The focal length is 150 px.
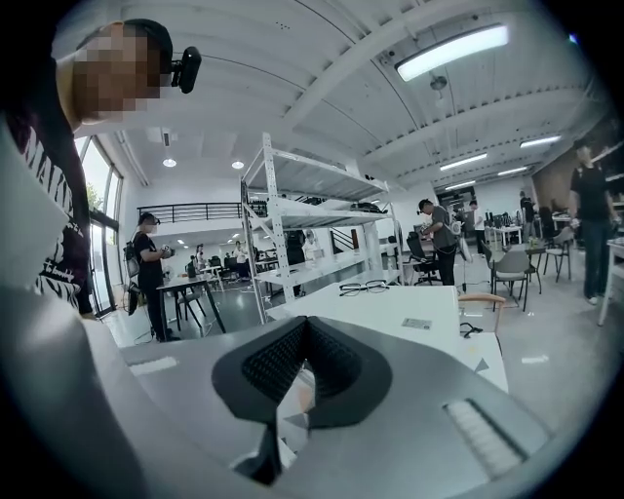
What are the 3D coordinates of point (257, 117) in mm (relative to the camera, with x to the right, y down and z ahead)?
(-646, -1541, 1386)

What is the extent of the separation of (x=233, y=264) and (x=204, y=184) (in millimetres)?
3810

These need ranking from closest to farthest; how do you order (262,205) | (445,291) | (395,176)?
1. (445,291)
2. (395,176)
3. (262,205)

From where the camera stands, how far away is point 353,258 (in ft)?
4.175

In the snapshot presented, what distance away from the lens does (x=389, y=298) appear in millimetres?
334

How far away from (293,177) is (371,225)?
1690mm

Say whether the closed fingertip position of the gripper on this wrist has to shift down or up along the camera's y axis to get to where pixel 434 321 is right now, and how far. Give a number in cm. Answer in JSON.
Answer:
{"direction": "down", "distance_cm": 7.9}

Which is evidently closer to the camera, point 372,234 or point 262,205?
point 372,234

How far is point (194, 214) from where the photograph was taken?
5.379 m

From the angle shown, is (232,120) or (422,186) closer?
(232,120)

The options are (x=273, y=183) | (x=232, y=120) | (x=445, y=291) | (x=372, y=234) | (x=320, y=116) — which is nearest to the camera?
(x=445, y=291)

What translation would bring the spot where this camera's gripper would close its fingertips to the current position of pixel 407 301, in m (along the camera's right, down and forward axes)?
(0.228, 0.078, 0.186)

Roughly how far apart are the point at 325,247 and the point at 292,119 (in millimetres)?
3672

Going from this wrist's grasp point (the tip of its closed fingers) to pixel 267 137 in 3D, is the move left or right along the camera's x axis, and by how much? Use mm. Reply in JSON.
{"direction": "left", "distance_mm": 289}

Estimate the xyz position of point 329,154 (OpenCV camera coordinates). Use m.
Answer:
(0.298, -1.532, 2.250)

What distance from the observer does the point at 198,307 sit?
2.526m

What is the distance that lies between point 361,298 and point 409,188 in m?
6.080

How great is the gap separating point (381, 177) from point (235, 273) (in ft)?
20.264

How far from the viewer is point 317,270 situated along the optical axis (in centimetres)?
98.4

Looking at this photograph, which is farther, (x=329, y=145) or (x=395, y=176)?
(x=395, y=176)

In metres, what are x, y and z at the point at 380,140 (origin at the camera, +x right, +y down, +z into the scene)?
(1.320, -1.987, 2.306)

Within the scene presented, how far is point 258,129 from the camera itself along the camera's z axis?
1.488 m

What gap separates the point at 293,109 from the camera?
1.402 metres

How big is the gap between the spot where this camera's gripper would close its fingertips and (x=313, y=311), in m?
0.273

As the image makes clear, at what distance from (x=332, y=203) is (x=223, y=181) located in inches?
200.61

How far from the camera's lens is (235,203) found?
6348mm

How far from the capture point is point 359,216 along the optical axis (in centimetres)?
140.8
